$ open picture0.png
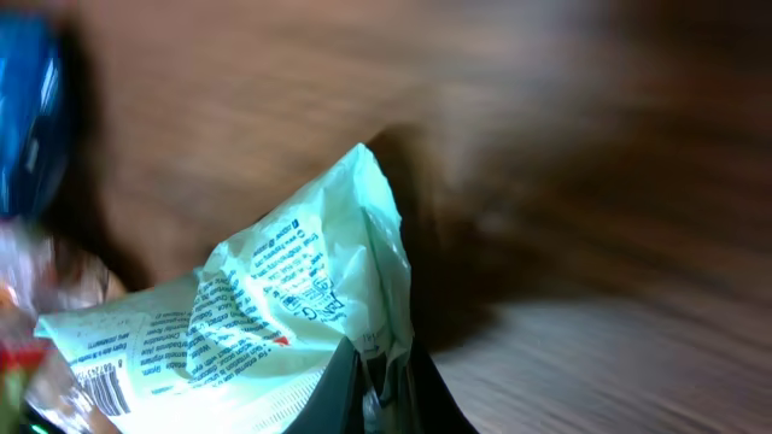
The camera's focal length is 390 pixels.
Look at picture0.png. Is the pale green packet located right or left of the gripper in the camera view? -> Left
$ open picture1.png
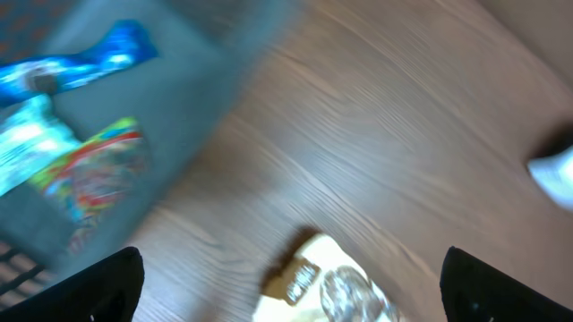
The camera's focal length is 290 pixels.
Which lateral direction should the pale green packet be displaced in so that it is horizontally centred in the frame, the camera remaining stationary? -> Right
